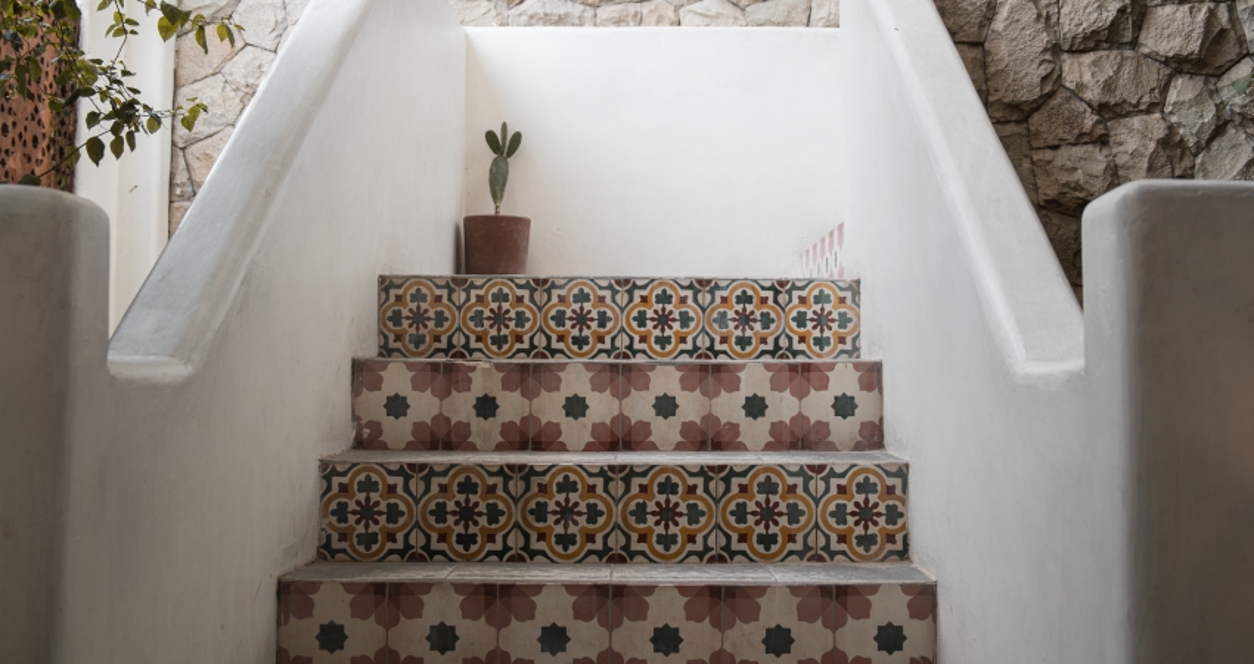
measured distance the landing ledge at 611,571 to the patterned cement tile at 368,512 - 49 centimeters
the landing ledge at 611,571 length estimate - 121 centimeters
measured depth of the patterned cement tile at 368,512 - 219 centimeters
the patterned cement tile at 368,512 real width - 19 centimeters
